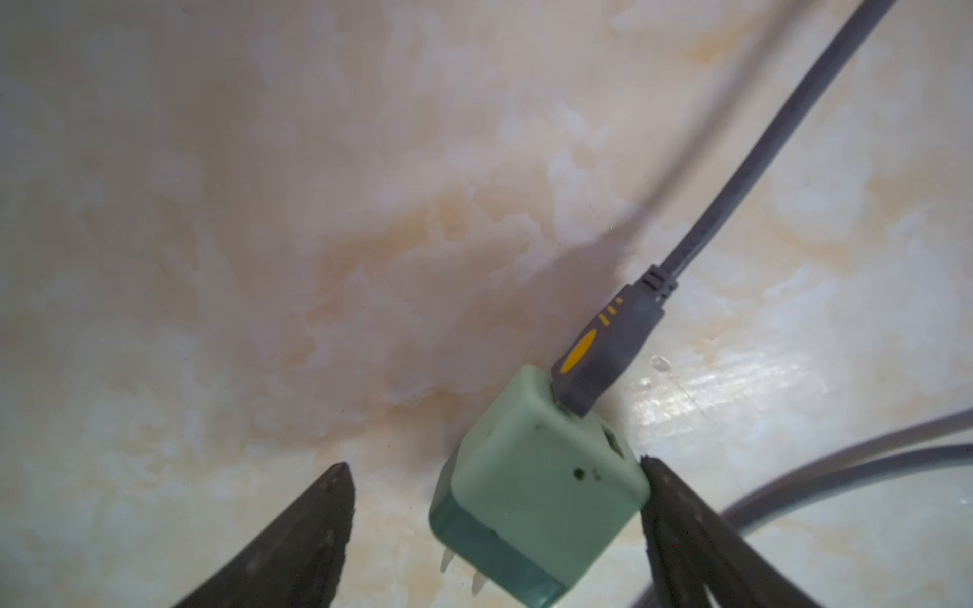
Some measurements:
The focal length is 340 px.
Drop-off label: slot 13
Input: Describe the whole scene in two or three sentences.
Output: A pale green charger with metal prongs sits between two dark gripper fingers, with a grey cable plugged into it. The cable's connector has a yellow oval mark. The surface beneath is a glossy cream and tan with a marble-like pattern, and more grey cable is visible at the lower right.
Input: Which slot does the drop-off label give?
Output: Slot 13
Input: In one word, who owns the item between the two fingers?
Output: Unknown
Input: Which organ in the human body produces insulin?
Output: The pancreas
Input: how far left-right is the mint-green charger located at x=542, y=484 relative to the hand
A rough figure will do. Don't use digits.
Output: one centimetre right
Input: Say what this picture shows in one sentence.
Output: It shows a close view of a light green plug-in charger with a grey cable attached, positioned between dark gripper fingers over a marbled surface.
